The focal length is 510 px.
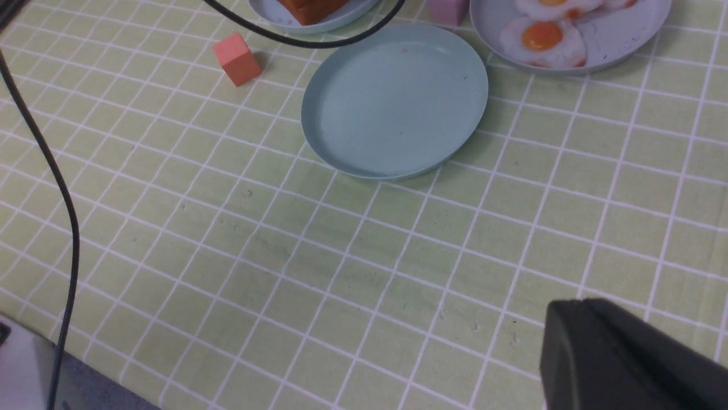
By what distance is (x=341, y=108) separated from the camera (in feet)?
1.778

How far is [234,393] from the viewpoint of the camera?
435 millimetres

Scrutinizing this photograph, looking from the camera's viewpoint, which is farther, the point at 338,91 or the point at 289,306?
the point at 338,91

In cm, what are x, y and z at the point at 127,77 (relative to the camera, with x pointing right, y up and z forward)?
(-31.4, 17.3, 65.8)

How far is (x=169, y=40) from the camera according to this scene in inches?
26.47

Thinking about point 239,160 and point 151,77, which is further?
point 151,77

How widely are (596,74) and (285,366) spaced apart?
0.386 m

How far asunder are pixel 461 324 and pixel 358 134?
21.8 cm

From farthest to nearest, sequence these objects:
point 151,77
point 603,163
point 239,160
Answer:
1. point 151,77
2. point 239,160
3. point 603,163

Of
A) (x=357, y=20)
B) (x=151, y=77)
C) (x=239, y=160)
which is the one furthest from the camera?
(x=151, y=77)

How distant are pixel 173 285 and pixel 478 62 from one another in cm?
36.8

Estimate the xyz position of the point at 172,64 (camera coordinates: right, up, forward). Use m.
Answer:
(-0.253, 0.188, 0.648)

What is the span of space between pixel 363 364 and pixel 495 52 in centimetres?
31.7

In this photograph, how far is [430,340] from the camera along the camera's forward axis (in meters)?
0.413

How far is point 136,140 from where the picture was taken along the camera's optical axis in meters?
0.602

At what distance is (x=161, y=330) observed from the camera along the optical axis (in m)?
0.480

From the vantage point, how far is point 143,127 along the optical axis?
609mm

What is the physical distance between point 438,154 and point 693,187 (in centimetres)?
20.9

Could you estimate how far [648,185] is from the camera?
424mm

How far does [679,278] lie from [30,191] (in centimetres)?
67.1

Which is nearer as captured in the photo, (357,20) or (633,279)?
(633,279)

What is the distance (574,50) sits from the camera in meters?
0.493

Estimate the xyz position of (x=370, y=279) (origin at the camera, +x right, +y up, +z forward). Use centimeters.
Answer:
(-0.4, -5.7, 45.0)
